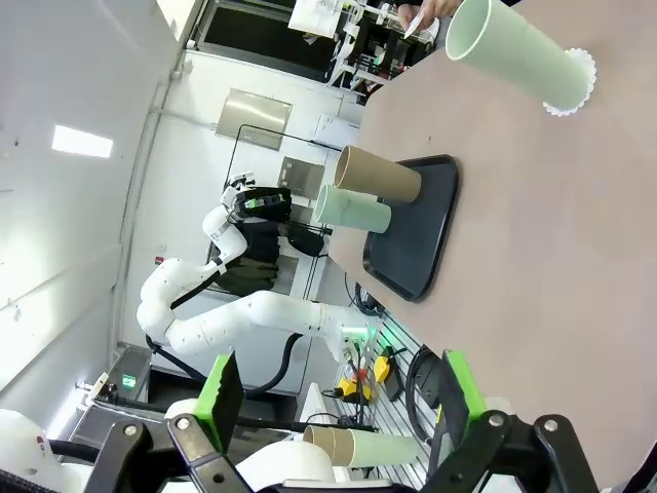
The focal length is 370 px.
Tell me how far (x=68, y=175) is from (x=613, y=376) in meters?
3.163

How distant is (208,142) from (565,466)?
4.604 m

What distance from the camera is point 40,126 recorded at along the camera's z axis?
1.742 metres

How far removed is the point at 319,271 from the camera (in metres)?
4.650

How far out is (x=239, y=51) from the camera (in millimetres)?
4115

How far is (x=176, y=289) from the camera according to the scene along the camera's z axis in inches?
43.69

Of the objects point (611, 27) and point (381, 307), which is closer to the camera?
point (611, 27)

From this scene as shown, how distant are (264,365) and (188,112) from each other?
3.264 metres

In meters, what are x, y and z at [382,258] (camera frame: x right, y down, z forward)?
(0.118, -0.004, 0.824)

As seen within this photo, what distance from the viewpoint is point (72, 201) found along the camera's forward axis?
249.4 centimetres

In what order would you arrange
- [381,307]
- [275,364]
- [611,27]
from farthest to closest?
[275,364] → [381,307] → [611,27]

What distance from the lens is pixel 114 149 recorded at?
3094mm

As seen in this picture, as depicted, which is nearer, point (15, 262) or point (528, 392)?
point (528, 392)

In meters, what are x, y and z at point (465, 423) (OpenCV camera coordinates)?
(0.041, 0.049, 0.100)

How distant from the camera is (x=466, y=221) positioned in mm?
538

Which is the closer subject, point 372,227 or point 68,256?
point 372,227

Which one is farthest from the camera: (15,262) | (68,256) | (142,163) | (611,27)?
(142,163)

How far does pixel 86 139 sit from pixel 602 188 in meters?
3.200

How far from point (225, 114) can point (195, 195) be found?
1.048 meters

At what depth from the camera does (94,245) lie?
3.141 m

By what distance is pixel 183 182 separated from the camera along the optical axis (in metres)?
4.186

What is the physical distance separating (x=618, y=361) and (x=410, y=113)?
2.428 feet

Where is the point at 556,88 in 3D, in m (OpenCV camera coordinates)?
(0.248, -0.187, 0.322)
